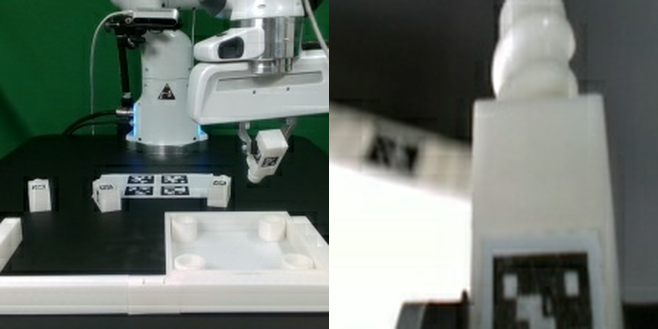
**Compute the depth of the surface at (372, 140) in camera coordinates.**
17.5 cm.

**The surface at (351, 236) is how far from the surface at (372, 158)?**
4.3 cm.

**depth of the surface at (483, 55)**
17.8 cm.

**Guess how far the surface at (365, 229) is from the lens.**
19.8 cm.

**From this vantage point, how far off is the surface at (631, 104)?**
18.2 cm.

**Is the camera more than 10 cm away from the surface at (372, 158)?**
Yes.

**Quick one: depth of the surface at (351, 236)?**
19.9 cm.

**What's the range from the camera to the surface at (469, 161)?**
18.1 cm.

